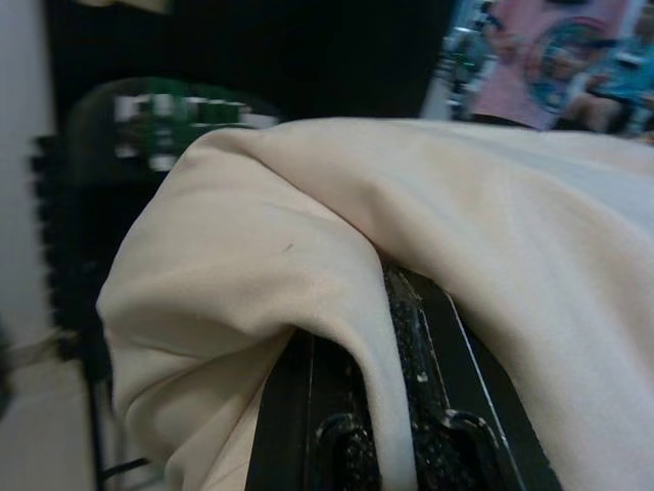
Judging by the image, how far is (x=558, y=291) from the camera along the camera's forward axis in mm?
75

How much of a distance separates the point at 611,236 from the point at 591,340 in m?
0.03

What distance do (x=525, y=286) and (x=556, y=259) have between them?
15 millimetres

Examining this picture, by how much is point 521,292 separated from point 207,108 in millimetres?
759

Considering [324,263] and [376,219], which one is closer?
[324,263]

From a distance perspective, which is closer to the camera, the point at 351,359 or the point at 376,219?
the point at 351,359

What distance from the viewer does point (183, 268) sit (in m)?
0.09

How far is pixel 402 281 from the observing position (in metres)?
0.08

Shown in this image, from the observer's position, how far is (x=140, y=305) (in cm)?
9.4

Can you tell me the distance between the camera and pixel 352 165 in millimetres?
105

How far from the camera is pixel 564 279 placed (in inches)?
3.08

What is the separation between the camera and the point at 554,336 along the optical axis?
2.63 inches

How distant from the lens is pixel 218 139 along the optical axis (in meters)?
0.14

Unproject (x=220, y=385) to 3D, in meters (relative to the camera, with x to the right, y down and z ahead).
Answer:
(-0.025, 0.033, 0.097)

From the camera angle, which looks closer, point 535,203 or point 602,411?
point 602,411

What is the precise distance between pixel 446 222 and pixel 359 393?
40 mm

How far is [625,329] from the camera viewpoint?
0.07 metres

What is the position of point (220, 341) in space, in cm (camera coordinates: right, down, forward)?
(-2.2, 2.0, 8.4)

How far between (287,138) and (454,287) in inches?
2.85

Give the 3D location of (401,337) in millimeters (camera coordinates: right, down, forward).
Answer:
(12, 15, 66)
